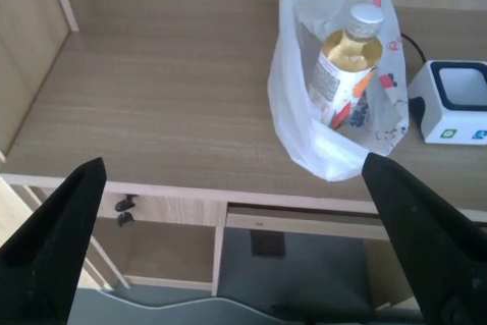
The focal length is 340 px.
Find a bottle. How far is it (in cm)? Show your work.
Position in the image: (352, 48)
Endpoints: (321, 51), (371, 76)
Apparent span = sqrt((371 - 321)**2 + (76 - 51)**2) = 56 px
Real span ~ 6.8 cm
Depth = focal length * real span / apparent span = 340 * 6.8 / 56 = 41.3 cm
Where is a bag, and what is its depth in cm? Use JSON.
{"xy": [329, 153], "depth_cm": 39.7}
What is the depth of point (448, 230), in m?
0.090
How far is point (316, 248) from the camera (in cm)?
117.0
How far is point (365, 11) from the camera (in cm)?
37.1
